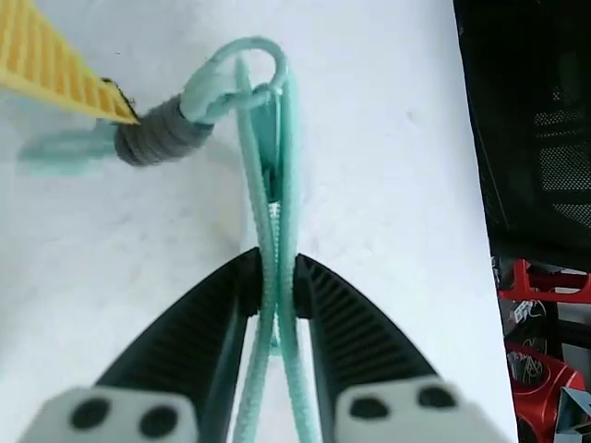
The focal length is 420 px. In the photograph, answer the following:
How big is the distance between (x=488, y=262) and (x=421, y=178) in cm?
14.2

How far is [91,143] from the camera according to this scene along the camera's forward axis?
242 mm

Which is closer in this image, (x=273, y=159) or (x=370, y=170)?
(x=273, y=159)

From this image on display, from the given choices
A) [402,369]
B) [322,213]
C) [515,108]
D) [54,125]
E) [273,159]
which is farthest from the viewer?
[515,108]

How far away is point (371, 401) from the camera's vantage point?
3.16 inches

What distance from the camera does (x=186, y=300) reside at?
118 millimetres

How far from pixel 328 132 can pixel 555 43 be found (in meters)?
0.34

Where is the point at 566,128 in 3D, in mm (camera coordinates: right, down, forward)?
(318, -113, 507)

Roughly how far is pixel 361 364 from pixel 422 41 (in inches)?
16.22

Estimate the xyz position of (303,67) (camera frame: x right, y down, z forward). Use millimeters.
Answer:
(-1, -125, 338)

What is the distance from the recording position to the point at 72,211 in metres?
0.23

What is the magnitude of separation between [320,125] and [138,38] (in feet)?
0.49

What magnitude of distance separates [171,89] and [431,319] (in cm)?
31.8

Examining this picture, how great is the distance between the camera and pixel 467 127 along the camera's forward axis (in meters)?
0.47

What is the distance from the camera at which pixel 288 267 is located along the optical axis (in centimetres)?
14.3

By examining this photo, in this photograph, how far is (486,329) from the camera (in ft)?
1.55

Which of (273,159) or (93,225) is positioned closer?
(273,159)

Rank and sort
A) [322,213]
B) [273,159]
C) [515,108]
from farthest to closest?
[515,108] → [322,213] → [273,159]

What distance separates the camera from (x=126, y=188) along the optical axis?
0.828ft

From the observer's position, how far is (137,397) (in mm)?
80

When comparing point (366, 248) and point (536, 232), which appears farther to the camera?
point (536, 232)

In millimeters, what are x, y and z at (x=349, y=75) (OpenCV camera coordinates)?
(40, -129, 368)

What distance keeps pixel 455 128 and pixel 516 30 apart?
20.8cm
